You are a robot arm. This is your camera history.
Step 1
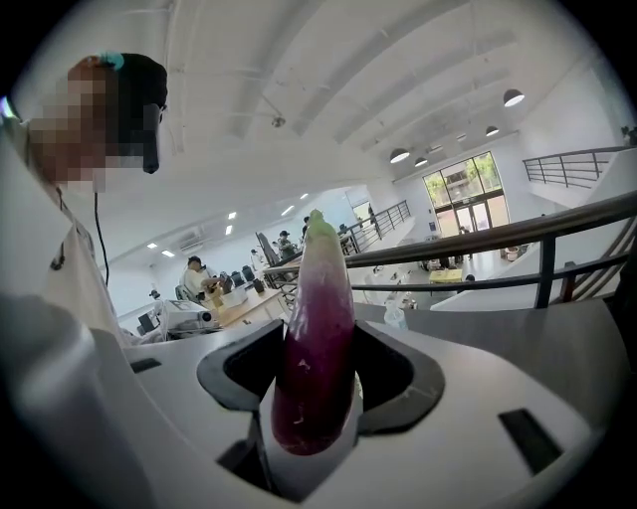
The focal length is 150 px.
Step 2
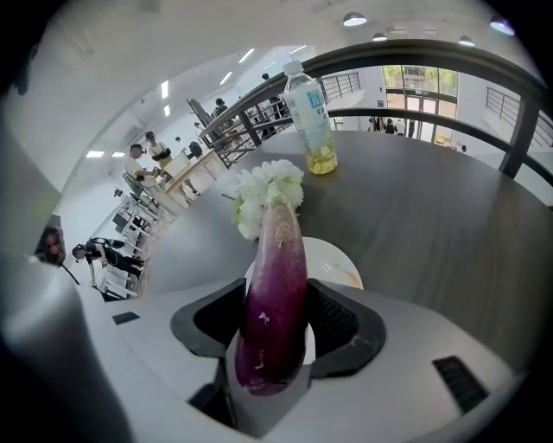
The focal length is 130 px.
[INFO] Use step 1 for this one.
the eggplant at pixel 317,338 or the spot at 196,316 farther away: the spot at 196,316
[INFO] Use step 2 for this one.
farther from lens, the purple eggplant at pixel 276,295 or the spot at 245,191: the spot at 245,191
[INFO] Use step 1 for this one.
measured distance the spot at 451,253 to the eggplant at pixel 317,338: 66.2 centimeters
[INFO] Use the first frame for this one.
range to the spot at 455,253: 47.5 centimeters
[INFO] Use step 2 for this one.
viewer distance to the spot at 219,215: 33.2 centimeters
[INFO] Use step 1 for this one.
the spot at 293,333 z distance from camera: 9.6 centimeters
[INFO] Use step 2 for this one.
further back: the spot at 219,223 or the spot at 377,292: the spot at 219,223
